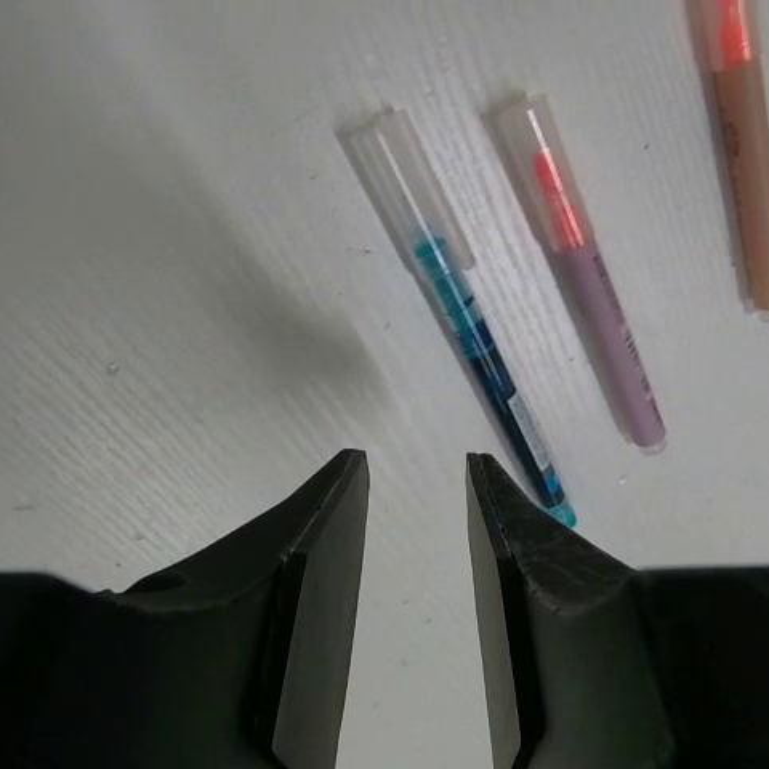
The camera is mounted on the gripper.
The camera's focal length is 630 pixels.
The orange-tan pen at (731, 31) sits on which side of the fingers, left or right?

right

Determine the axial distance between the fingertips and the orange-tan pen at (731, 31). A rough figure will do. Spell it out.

eighty-nine millimetres

